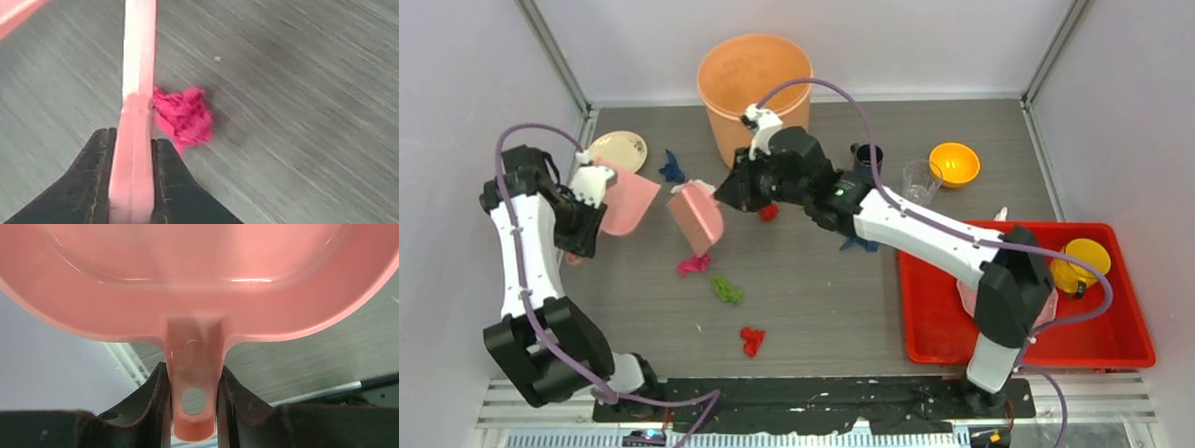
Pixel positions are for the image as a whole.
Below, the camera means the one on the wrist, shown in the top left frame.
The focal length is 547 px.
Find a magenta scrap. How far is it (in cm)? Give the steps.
Location: (185, 117)
Endpoints: (183, 90), (183, 151)
Span in the image = 151 - 90 = 61 px
True span ≈ 4.4 cm
Distance from the camera = focal length × true span / span in the image = 547 × 4.4 / 61 = 39.5 cm
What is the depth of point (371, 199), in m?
0.33
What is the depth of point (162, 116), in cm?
40.5
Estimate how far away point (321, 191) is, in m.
0.35
